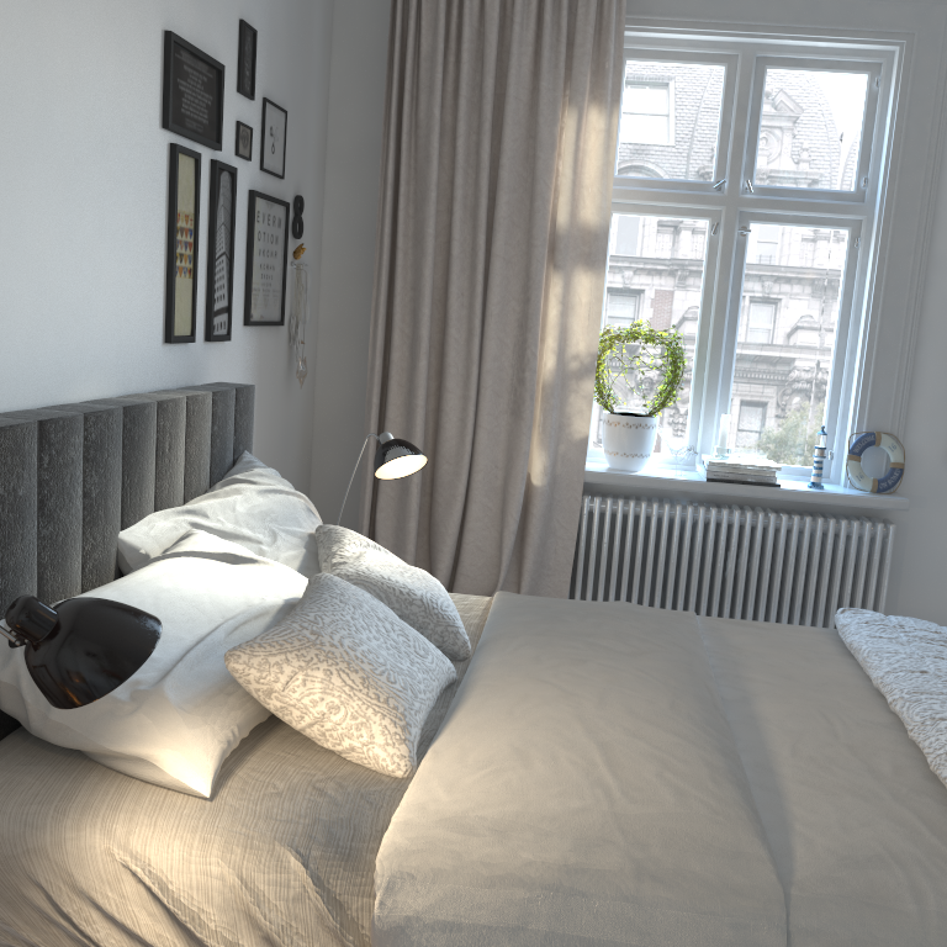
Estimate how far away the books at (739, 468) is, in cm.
411.6
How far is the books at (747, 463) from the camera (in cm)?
411.2
